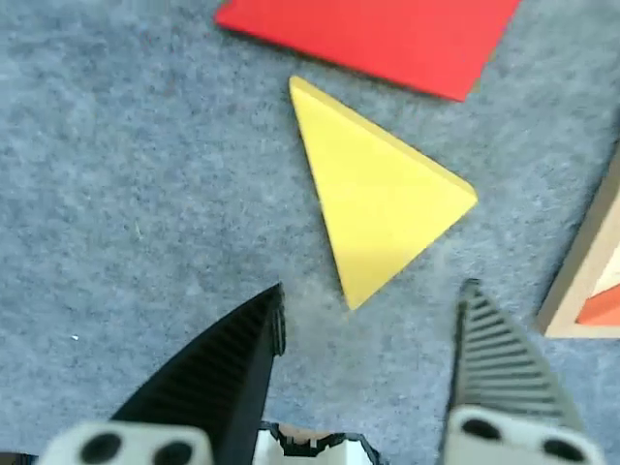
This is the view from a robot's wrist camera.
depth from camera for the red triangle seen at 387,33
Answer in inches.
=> That's 4.1 in.
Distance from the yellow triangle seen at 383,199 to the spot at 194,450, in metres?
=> Straight line: 0.088 m.
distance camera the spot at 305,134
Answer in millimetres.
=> 122 mm or so.
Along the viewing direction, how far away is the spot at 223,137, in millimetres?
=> Roughly 131 mm.
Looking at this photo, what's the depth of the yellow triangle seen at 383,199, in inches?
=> It's roughly 5.3 in from the lens.
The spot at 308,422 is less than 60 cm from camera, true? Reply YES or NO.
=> YES
